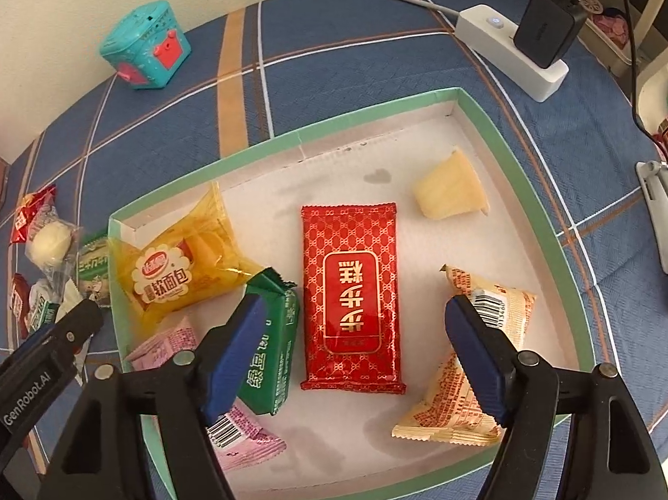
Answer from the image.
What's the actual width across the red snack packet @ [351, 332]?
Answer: ~5.2 cm
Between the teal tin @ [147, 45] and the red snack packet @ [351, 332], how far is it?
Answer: ~31.8 cm
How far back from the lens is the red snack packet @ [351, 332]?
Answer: ~15.6 cm
